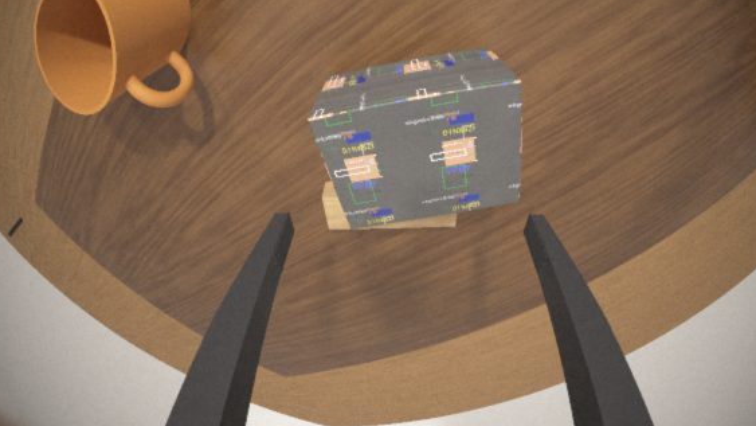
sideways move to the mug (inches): left 6.2
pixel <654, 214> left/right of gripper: right
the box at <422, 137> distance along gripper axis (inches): 2.0
